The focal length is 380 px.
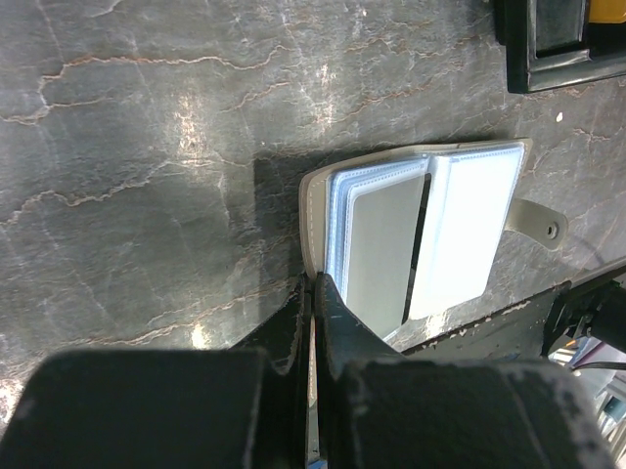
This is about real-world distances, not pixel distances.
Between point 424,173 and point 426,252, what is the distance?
0.140 ft

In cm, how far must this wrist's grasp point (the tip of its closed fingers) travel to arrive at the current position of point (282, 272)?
2.2

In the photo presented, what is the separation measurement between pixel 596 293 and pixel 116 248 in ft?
1.512

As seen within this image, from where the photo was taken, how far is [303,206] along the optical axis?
0.455ft

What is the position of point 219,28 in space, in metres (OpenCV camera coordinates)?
(-0.030, -0.063, 0.115)

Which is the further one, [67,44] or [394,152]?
[394,152]

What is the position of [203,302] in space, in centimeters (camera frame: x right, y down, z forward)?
(-4.5, 2.6, 14.9)

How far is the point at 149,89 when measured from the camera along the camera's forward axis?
11.1cm

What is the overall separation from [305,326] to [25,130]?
0.089 m

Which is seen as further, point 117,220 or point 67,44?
point 117,220

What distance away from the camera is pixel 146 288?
0.134 metres

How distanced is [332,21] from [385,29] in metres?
0.026

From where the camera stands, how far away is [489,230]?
21.5cm

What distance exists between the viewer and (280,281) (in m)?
0.167

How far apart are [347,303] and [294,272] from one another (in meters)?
0.027

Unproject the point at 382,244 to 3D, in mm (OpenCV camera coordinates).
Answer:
(28, 4, 169)

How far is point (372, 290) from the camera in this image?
0.177m

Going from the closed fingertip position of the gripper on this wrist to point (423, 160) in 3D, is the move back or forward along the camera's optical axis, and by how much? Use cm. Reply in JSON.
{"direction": "forward", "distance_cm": 1.9}

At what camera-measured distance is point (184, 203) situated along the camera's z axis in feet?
0.426

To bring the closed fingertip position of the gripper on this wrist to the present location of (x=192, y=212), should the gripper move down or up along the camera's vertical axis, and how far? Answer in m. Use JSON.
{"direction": "up", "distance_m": 0.028}

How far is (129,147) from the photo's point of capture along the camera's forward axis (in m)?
0.114

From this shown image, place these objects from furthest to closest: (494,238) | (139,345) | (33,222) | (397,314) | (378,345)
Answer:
(494,238) → (397,314) → (139,345) → (33,222) → (378,345)

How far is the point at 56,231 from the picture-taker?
11.2cm

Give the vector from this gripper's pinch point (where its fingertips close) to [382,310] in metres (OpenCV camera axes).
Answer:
(0.034, 0.017, 0.040)

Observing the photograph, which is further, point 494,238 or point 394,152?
point 494,238

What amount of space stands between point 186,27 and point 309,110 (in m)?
0.050

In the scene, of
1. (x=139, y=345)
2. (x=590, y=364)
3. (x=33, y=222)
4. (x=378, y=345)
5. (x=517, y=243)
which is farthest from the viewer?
(x=590, y=364)
